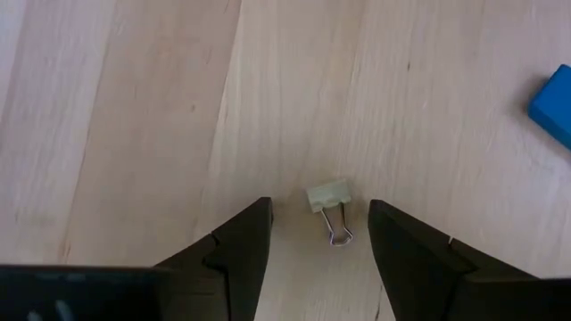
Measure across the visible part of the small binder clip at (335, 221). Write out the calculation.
True size ≈ 2.3 cm
Edge pixels: (325, 185), (342, 246)
Size in the image = √((342 - 325)² + (246 - 185)²) = 63 px
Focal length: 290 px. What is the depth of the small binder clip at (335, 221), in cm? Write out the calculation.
Distance from the camera = focal length × true size / size in the image = 290 × 2.3 / 63 = 10.6 cm
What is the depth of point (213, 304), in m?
0.051
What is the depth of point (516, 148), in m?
0.106
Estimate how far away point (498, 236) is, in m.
0.106
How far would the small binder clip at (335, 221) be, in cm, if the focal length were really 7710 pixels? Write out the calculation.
Distance from the camera = focal length × true size / size in the image = 7710 × 2.3 / 63 = 281.5 cm
